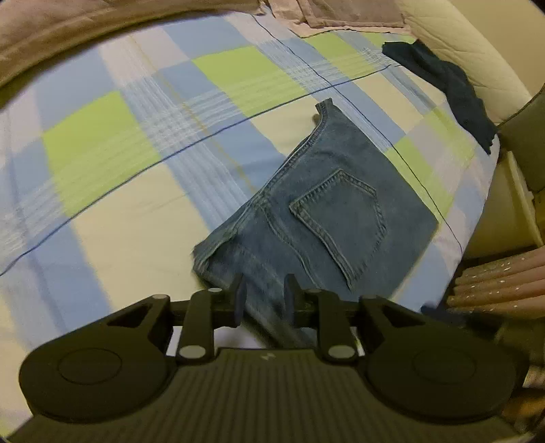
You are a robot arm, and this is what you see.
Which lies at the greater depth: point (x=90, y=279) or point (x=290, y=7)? Point (x=290, y=7), it's more distant.
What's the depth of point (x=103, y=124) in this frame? I'd estimate 30.7 cm.
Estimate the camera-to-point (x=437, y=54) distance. Approximately 73.0 cm.
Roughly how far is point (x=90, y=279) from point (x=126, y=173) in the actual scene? I get 14.2 cm.
